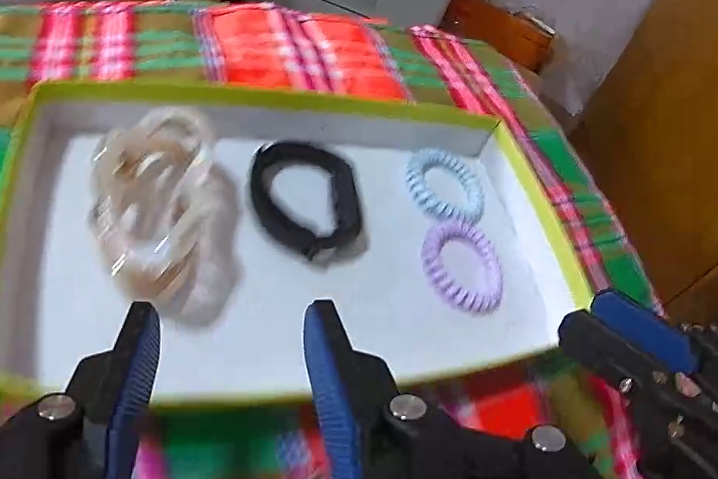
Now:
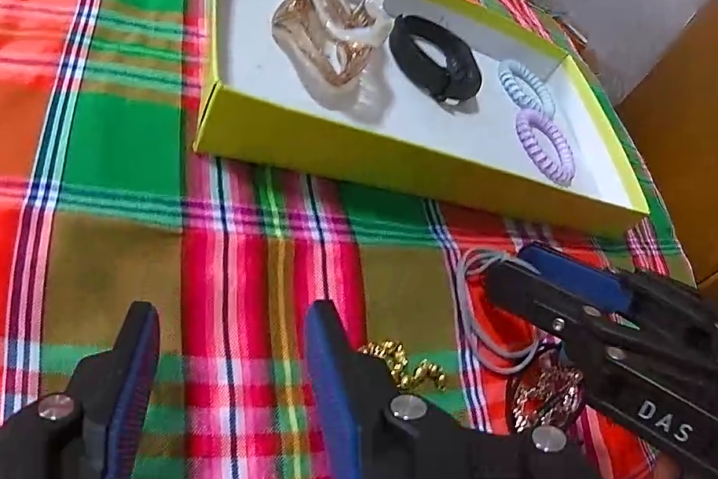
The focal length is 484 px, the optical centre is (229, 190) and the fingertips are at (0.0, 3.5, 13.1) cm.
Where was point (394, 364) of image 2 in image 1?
out of view
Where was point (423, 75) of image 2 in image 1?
[285, 230]
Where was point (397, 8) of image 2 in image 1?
[260, 134]
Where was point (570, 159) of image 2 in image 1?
[498, 273]
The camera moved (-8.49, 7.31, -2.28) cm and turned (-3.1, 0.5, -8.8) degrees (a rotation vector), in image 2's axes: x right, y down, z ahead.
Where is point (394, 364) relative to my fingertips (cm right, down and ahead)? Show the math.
Same point in image 1: out of view, so can't triangulate
Depth ≈ 15.6 cm
Right of the camera ≈ 5.8 cm
Down from the camera ≈ 6.2 cm
From the fingertips = (right, down, depth) - fingertips = (5.8, 6.2, 15.6) - (0.0, 3.5, 13.1) = (5.8, 2.7, 2.5) cm
Between the fingers? no
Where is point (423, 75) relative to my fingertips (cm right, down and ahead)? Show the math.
Same point in image 1: (285, 230)
Lens distortion: too large to triangulate
Depth ≈ 24.0 cm
Right of the camera ≈ 10.4 cm
Down from the camera ≈ -6.1 cm
From the fingertips = (right, down, depth) - fingertips = (10.4, -6.1, 24.0) - (0.0, 3.5, 13.1) = (10.4, -9.6, 10.9) cm
Between the fingers? no
